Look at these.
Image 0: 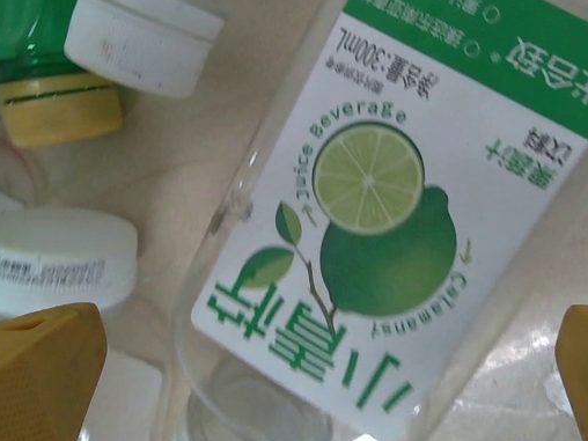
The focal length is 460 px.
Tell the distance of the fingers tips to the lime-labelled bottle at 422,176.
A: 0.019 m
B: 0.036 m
B
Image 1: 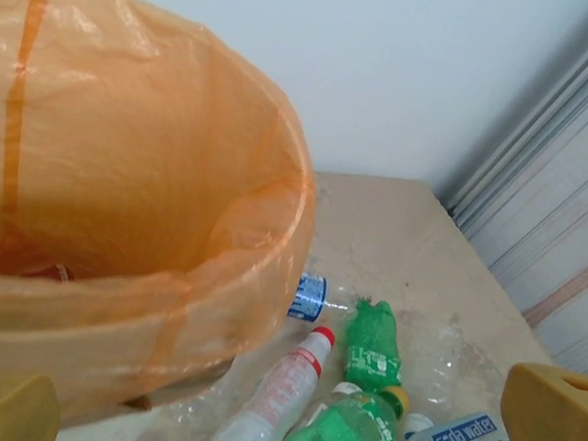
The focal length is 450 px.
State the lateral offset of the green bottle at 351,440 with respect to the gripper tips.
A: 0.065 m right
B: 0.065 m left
A
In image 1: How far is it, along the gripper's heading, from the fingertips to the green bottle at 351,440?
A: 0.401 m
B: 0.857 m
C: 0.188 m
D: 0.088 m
C
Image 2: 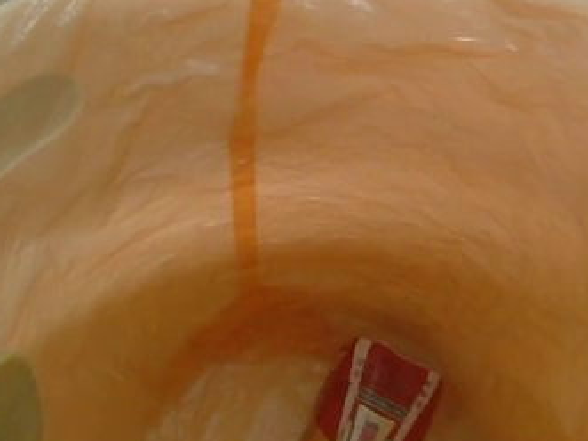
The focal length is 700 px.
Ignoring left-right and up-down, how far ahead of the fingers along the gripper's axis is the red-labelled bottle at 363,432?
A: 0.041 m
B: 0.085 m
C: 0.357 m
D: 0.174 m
D
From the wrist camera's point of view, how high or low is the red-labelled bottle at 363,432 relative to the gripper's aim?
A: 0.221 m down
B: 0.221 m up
A
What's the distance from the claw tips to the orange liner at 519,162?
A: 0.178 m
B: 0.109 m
A
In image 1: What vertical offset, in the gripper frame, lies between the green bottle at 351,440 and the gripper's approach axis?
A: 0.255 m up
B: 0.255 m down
B
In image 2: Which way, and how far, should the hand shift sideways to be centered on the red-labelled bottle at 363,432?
0.005 m left
